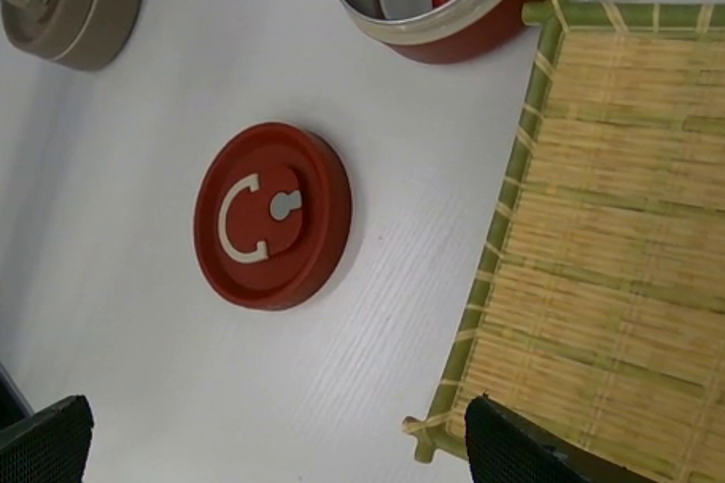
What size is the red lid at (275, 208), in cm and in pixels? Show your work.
True size ≈ 11.1 cm
Edge pixels: (243, 306), (301, 131)
Size in the image = √((301 - 243)² + (306 - 131)²) = 184 px
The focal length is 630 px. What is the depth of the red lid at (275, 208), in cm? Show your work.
Depth = focal length · true size / size in the image = 630 · 11.1 / 184 = 38.0 cm
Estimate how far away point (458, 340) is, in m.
0.30
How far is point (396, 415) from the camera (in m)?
0.34
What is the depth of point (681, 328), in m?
0.25
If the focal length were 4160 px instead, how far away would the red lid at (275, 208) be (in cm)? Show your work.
Depth = focal length · true size / size in the image = 4160 · 11.1 / 184 = 251.0 cm
